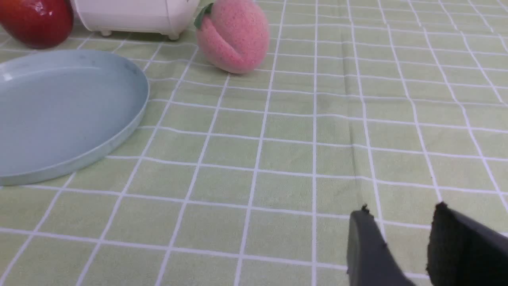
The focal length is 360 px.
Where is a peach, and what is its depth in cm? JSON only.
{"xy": [231, 35], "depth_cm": 35.6}
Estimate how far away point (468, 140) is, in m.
0.321
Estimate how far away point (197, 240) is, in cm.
24.4
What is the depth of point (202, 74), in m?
0.397
